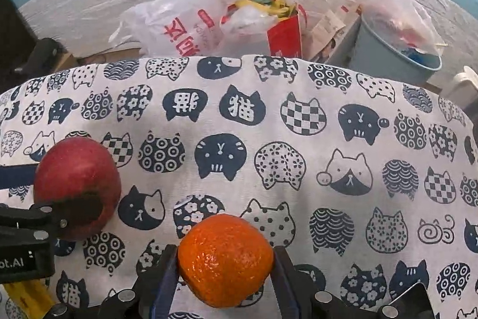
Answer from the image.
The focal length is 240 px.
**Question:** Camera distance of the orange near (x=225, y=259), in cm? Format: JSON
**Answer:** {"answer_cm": 9.7}

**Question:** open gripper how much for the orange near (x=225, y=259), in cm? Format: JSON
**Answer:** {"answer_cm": 4.1}

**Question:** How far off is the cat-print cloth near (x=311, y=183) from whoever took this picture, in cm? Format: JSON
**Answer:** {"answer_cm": 16.8}

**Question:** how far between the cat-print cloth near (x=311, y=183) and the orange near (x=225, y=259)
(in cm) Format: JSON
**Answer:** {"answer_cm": 10.2}

